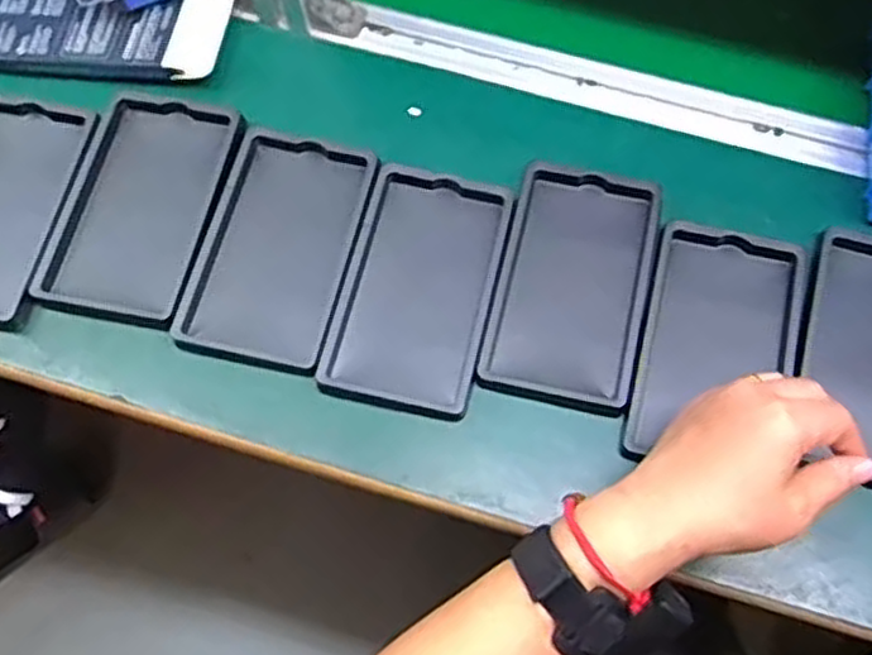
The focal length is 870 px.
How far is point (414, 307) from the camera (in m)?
0.549
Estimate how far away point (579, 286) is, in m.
0.555
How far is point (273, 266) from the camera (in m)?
0.559
